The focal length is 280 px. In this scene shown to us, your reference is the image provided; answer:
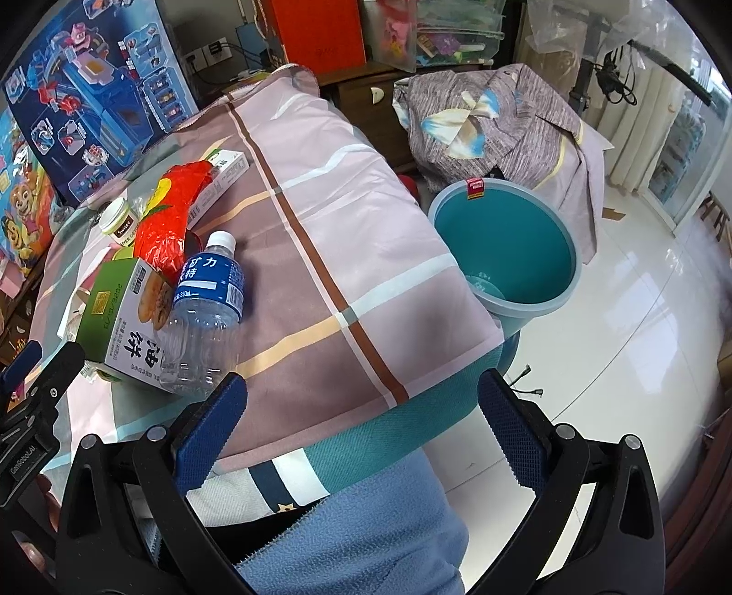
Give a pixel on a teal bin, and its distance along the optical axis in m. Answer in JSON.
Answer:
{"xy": [503, 247], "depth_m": 0.466}

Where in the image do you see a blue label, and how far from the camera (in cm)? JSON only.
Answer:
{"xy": [209, 278], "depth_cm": 20.4}

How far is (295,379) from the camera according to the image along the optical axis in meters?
0.21

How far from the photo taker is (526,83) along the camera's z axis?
39.5cm

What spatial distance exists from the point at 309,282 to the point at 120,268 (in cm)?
17.6

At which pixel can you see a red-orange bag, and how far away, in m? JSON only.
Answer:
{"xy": [167, 224], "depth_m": 0.231}

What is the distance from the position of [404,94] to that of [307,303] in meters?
0.52

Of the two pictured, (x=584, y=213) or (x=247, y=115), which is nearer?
(x=247, y=115)

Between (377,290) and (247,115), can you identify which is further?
(247,115)

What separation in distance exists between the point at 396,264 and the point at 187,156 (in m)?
0.48

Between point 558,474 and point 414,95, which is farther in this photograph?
point 414,95

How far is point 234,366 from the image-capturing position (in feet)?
0.72

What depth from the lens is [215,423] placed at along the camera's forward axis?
0.08m

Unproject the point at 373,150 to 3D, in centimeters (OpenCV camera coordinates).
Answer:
(1.5, -18.7, 33.1)

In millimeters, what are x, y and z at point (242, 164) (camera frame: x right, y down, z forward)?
(-173, -189, 353)

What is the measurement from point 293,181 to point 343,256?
0.15 m

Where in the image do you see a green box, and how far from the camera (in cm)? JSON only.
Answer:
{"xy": [119, 316], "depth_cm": 15.5}

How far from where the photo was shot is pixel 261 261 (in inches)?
10.74

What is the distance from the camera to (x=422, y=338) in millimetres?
213

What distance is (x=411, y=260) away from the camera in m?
0.24

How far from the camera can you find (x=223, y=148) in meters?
0.40
